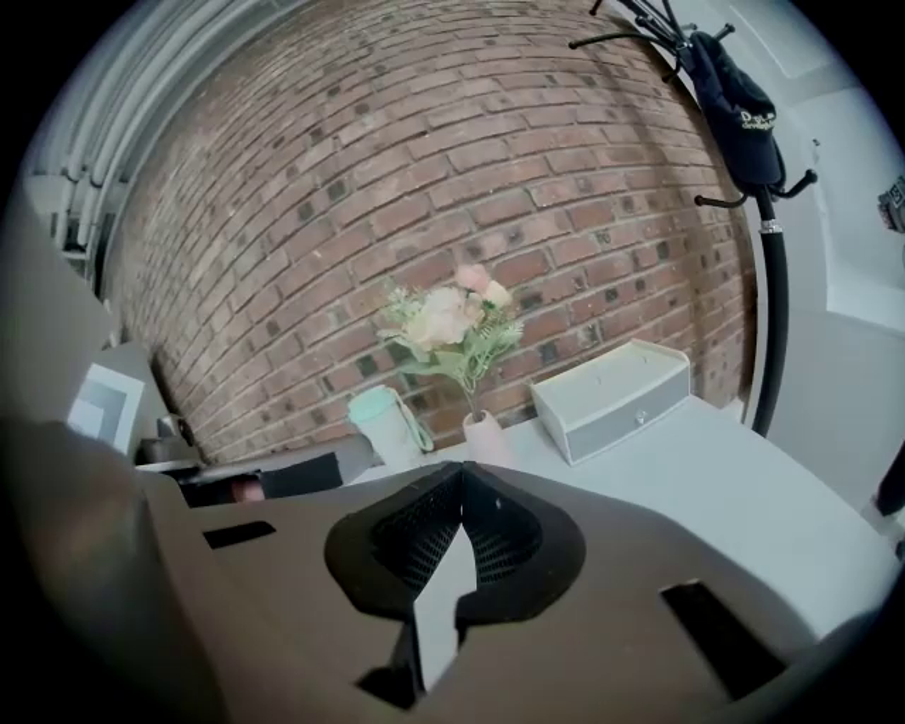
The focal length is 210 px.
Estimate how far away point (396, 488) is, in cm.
8.0
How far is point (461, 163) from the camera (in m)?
0.31
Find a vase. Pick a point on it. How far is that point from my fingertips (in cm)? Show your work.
Where the fingertips would meet: at (446, 461), depth ≈ 10.7 cm
Vase: at (488, 446), depth ≈ 27.5 cm
Forward = object depth - fingertip depth = 27.5 - 10.7 = 16.8 cm
Right of the fingertips ≈ 4.5 cm
Down from the fingertips ≈ 6.2 cm
Distance = sqrt(forward^2 + right^2 + down^2) = sqrt(16.8^2 + 4.5^2 + 6.2^2) = 18.5 cm
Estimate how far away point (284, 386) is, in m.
0.44
